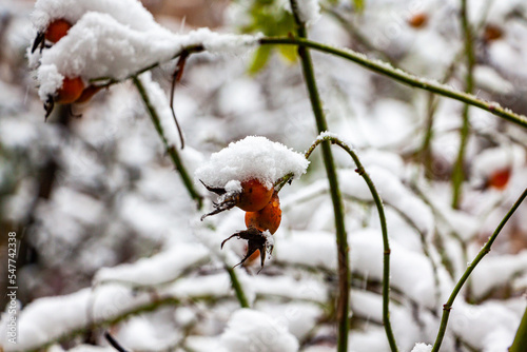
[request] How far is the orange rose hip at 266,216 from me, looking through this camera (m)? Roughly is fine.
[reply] ~0.30 m
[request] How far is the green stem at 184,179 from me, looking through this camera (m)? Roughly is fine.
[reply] ~0.39 m
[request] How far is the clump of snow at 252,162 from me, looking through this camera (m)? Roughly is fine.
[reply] ~0.29 m
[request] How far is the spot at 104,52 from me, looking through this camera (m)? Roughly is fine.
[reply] ~0.33 m
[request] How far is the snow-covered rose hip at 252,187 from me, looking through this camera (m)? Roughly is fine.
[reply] ~0.29 m
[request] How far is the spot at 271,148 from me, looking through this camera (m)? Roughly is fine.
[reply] ~0.29 m
